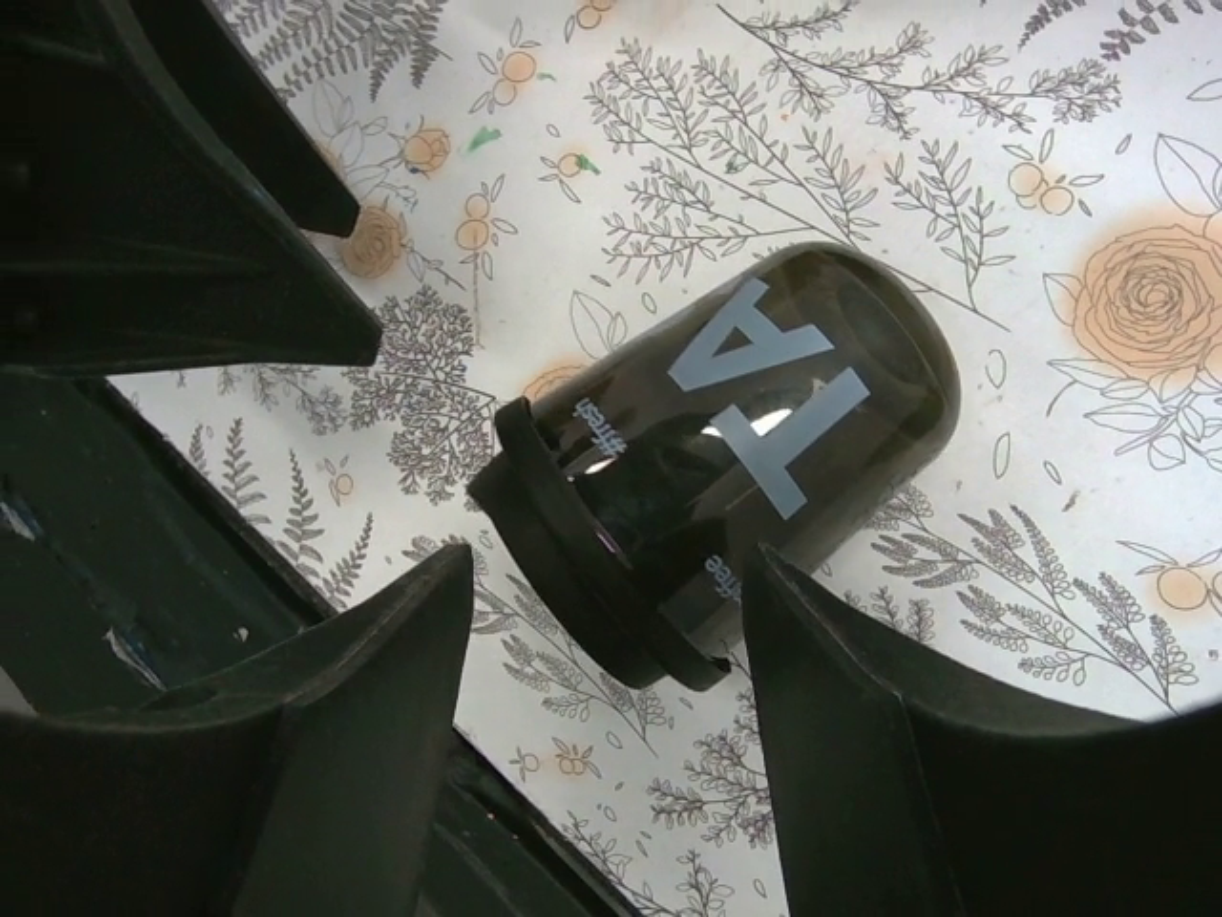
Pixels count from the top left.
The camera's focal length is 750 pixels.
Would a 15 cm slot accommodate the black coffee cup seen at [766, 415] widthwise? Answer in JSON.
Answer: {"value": true}
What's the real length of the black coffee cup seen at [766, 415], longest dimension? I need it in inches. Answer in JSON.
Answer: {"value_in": 4.3}
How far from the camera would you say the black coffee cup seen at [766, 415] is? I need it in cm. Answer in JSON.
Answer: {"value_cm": 15.8}
